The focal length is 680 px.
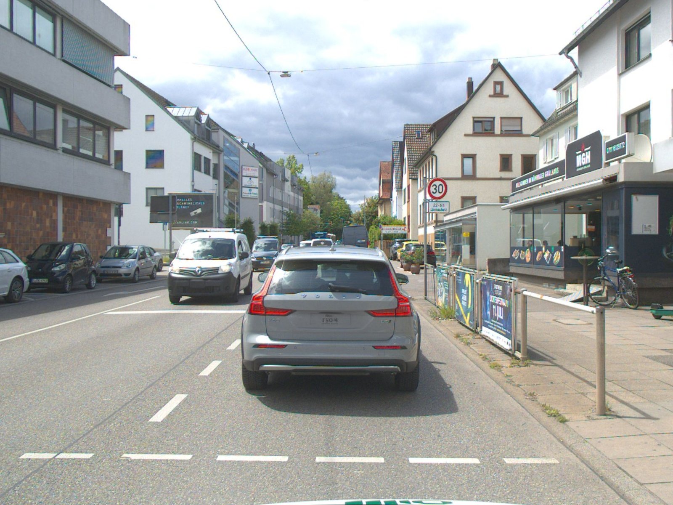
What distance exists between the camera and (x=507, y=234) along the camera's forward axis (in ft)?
106

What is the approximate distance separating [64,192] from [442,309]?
20018 mm

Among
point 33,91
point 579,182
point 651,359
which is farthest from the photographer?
point 33,91

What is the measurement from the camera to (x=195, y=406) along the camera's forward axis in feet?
20.7

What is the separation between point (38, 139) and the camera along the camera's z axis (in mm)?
27706

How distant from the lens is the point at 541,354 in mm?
9100

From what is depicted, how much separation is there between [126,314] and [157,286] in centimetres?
1087

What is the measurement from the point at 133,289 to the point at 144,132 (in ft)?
132

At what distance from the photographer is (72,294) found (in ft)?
71.8

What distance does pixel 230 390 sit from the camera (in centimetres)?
723

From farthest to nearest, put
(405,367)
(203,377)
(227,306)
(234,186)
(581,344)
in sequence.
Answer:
(234,186)
(227,306)
(581,344)
(203,377)
(405,367)

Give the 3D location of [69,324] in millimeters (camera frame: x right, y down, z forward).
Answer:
(-5157, 1330, 13347)

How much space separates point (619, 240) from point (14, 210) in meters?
21.2

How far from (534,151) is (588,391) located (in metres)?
43.2

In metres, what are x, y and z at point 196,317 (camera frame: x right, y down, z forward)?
(-2.92, 1.29, 14.34)

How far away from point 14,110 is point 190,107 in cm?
3486

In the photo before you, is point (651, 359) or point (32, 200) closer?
point (651, 359)

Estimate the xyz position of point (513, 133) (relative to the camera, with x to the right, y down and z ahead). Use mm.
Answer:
(12553, -8044, 47678)

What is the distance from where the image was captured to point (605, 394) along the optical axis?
21.9 feet

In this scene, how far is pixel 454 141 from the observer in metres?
47.7

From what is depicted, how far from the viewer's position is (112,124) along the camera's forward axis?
3392cm

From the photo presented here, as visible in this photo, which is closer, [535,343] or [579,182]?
[535,343]

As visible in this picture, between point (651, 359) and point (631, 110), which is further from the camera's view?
point (631, 110)
